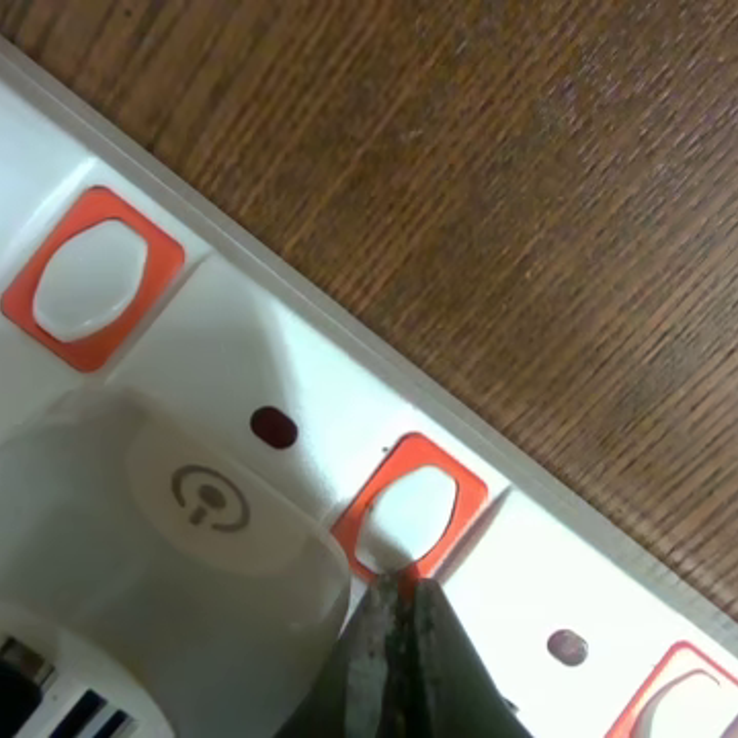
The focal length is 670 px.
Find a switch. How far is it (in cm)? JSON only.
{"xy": [93, 275], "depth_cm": 10.0}
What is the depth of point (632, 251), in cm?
10.8
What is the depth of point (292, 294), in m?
0.10
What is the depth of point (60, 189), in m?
0.10
